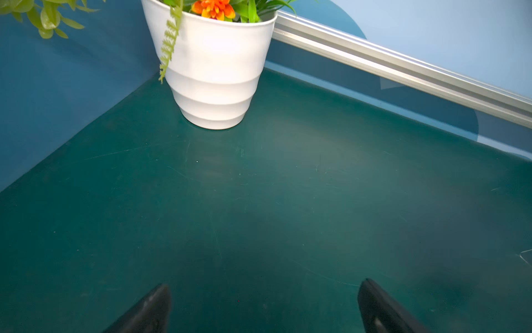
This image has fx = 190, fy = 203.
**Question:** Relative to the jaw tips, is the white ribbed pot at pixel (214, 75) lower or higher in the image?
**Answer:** Higher.

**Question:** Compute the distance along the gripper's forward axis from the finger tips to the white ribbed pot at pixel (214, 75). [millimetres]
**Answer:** 136 millimetres.

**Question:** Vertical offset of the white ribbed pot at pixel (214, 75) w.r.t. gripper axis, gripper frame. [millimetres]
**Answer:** Up: 88 millimetres.

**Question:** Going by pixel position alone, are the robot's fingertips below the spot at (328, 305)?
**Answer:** No.

